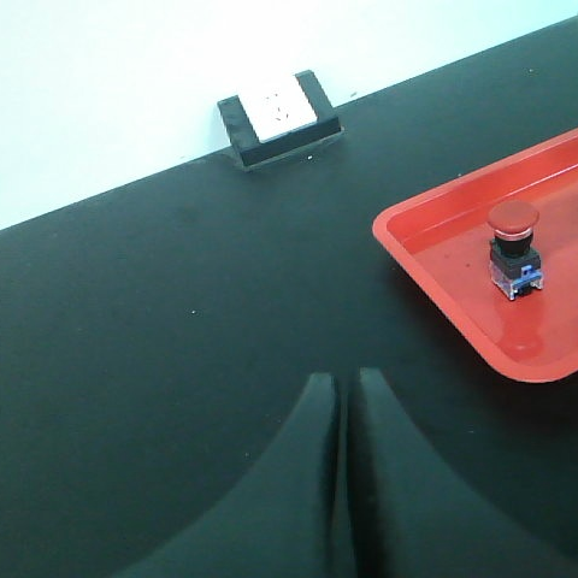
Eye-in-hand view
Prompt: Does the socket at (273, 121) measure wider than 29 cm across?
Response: No

